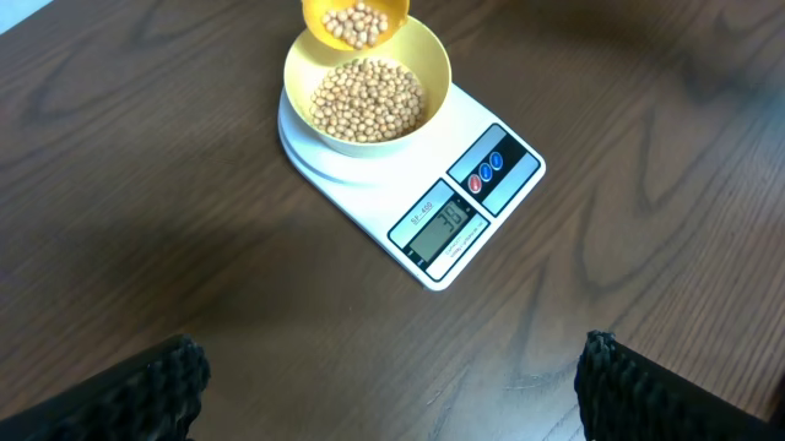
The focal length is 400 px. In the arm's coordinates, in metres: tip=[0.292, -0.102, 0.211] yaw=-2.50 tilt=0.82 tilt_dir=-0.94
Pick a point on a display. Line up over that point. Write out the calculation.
Display: pixel (448, 221)
Where the gripper would land: (387, 367)
Offset right in the image ≈ 0.046 m
Offset up in the image ≈ 0.110 m
Image right, in the arm's axes = (cos(yaw), sin(yaw)) = (cos(-2.50), sin(-2.50)) = (-0.801, -0.598)
Image up, in the arm's axes = (-sin(yaw), cos(yaw)) = (0.598, -0.801)
Move = offset right × image right + offset up × image up = 0.046 × (-0.801, -0.598) + 0.110 × (0.598, -0.801) = (0.029, -0.116) m
Goal = tip + move = (0.292, -0.102) + (0.029, -0.116) = (0.321, -0.218) m
Distance to move = √(0.029² + (-0.116)²) = 0.120 m
Lined up to begin with (within 0.02 m)? 0.120 ≥ 0.02, so no
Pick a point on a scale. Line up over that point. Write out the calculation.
Scale: pixel (432, 196)
Where the gripper would land: (387, 367)
Offset right in the image ≈ 0.033 m
Offset up in the image ≈ 0.130 m
Image right, in the arm's axes = (cos(yaw), sin(yaw)) = (cos(-2.50), sin(-2.50)) = (-0.801, -0.598)
Image up, in the arm's axes = (-sin(yaw), cos(yaw)) = (0.598, -0.801)
Move = offset right × image right + offset up × image up = 0.033 × (-0.801, -0.598) + 0.130 × (0.598, -0.801) = (0.051, -0.124) m
Goal = tip + move = (0.292, -0.102) + (0.051, -0.124) = (0.343, -0.226) m
Distance to move = √(0.051² + (-0.124)²) = 0.134 m
Lined up to begin with (within 0.02 m)? 0.134 ≥ 0.02, so no
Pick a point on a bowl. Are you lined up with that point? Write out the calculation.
Bowl: pixel (412, 48)
Where the gripper would land: (387, 367)
Offset right in the image ≈ 0.015 m
Offset up in the image ≈ 0.237 m
Image right, in the arm's axes = (cos(yaw), sin(yaw)) = (cos(-2.50), sin(-2.50)) = (-0.801, -0.598)
Image up, in the arm's axes = (-sin(yaw), cos(yaw)) = (0.598, -0.801)
Move = offset right × image right + offset up × image up = 0.015 × (-0.801, -0.598) + 0.237 × (0.598, -0.801) = (0.130, -0.199) m
Goal = tip + move = (0.292, -0.102) + (0.130, -0.199) = (0.422, -0.301) m
Distance to move = √(0.130² + (-0.199)²) = 0.238 m
Lined up (within 0.02 m)? 0.238 ≥ 0.02, so no
